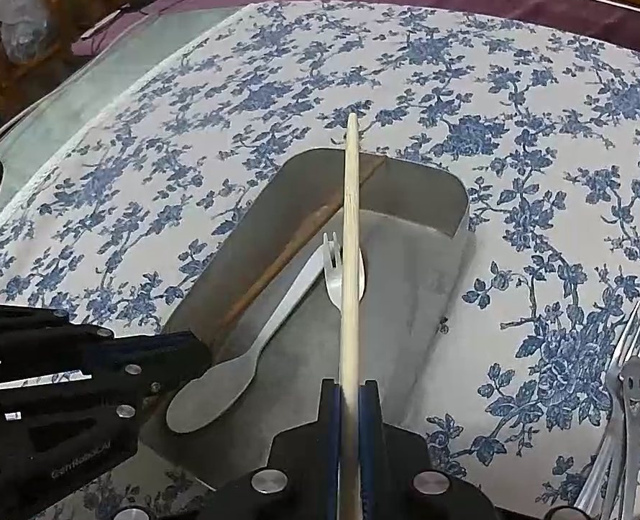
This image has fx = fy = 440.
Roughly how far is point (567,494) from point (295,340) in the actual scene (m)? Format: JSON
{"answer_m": 0.178}
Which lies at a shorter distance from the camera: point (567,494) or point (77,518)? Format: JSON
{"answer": "point (567,494)"}
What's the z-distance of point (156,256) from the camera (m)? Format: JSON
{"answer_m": 0.337}
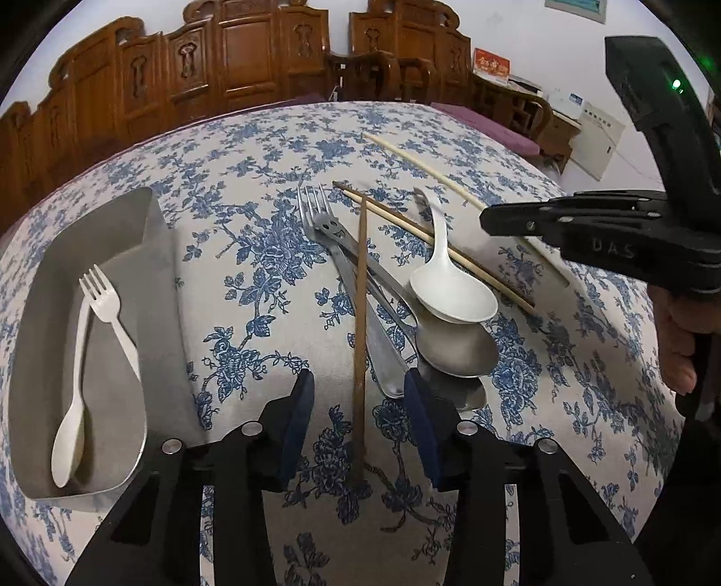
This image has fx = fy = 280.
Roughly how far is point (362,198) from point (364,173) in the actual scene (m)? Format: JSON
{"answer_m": 0.060}
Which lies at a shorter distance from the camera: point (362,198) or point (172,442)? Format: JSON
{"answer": "point (172,442)"}
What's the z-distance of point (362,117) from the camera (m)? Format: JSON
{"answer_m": 0.414}
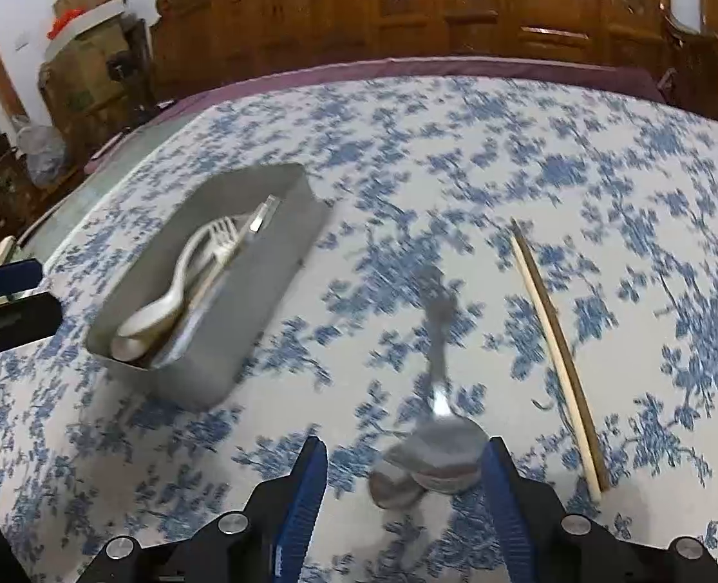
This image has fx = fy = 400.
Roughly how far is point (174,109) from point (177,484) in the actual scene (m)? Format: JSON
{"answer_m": 1.714}
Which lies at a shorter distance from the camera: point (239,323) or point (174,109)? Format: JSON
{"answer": "point (239,323)"}
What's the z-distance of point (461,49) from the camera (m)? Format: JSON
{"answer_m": 1.041}
